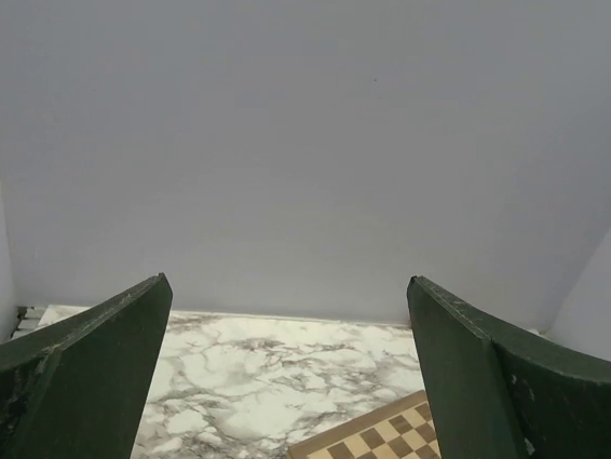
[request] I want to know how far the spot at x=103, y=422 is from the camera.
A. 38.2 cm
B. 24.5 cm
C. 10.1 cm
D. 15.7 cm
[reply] C
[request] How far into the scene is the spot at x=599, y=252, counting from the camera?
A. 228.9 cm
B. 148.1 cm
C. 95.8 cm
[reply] C
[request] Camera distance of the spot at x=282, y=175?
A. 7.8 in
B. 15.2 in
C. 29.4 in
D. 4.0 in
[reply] C
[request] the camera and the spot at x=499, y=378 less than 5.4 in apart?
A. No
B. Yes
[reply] B
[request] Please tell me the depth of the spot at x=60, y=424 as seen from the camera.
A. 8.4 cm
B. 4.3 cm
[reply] A
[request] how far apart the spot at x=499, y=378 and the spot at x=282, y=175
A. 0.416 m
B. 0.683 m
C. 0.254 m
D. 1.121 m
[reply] B
